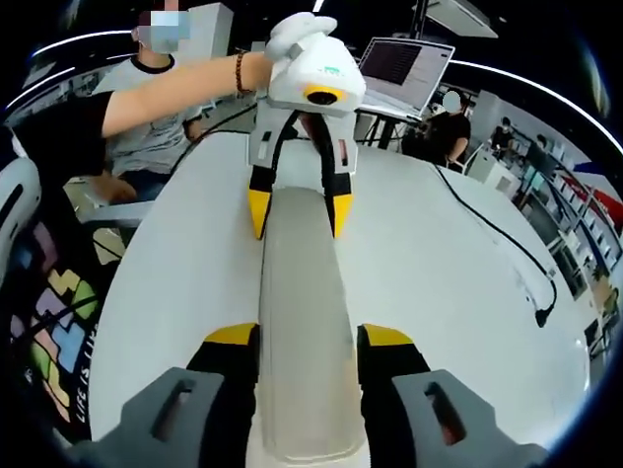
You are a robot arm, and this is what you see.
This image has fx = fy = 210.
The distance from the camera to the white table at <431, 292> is 19 cm.
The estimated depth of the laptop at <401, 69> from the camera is 41 cm.
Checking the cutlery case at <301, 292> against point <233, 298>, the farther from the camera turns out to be point <233, 298>.
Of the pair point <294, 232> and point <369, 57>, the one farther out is point <369, 57>.
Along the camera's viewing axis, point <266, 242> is 16 cm out.
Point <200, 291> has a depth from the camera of 15 cm.
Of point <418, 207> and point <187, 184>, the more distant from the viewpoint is point <418, 207>.
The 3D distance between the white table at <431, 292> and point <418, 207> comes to 17 cm.
